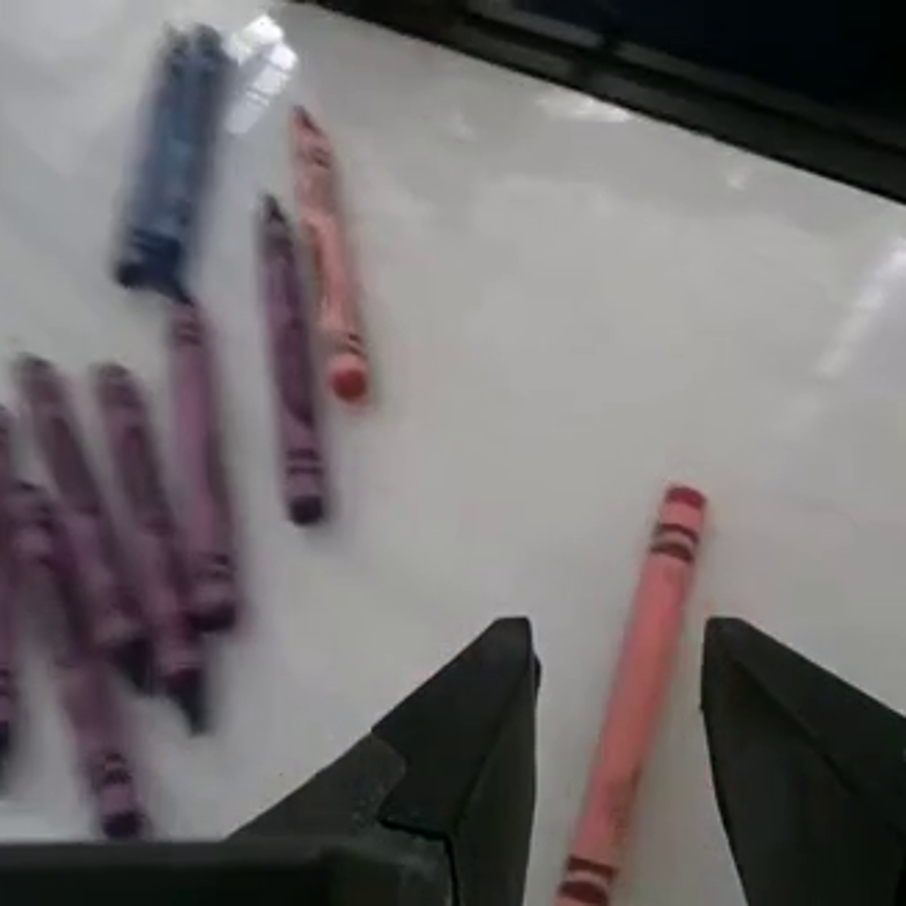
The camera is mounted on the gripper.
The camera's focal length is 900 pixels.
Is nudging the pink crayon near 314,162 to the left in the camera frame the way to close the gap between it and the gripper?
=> No.
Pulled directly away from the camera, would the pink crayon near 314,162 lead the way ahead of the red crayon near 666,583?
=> Yes.
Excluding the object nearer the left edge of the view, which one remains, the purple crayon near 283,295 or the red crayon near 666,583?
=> The red crayon.
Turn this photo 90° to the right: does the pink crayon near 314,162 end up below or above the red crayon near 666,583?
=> Above.
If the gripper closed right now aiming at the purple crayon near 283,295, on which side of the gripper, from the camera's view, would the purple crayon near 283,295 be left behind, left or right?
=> Left.
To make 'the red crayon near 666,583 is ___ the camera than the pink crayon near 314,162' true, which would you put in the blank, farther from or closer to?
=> Closer to.
